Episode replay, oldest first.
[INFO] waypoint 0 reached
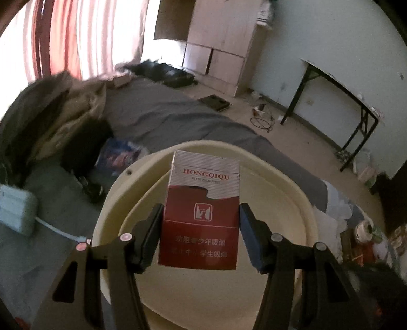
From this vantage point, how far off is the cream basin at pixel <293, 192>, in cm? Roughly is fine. 21
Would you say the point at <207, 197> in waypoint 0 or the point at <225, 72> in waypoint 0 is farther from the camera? point at <225, 72> in waypoint 0
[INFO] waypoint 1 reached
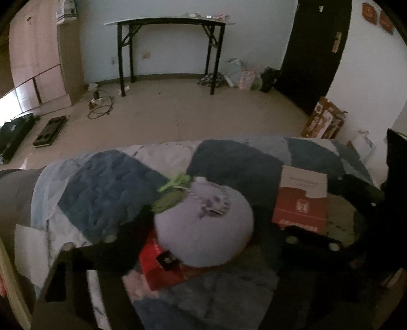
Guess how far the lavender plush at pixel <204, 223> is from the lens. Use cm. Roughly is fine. 9
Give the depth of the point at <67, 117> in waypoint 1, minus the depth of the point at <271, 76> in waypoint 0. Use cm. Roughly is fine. -59
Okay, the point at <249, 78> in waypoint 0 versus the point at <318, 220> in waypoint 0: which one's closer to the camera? point at <318, 220> in waypoint 0
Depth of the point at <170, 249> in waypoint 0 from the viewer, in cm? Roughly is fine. 8
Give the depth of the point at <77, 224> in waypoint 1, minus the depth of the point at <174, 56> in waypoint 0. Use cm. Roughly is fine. -147
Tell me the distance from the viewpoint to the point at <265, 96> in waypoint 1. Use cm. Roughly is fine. 163
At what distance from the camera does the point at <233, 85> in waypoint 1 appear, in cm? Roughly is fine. 161
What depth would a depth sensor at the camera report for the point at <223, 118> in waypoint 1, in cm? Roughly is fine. 118
